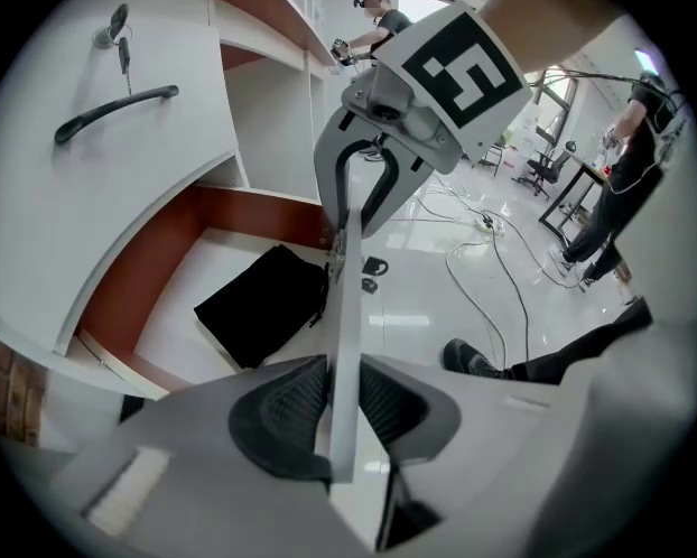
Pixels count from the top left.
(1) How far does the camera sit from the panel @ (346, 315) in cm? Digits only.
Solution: 10.9
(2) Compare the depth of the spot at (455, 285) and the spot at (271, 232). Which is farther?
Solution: spot at (455, 285)
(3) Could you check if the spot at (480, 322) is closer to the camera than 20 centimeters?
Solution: no
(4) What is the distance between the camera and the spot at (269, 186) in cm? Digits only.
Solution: 67.6
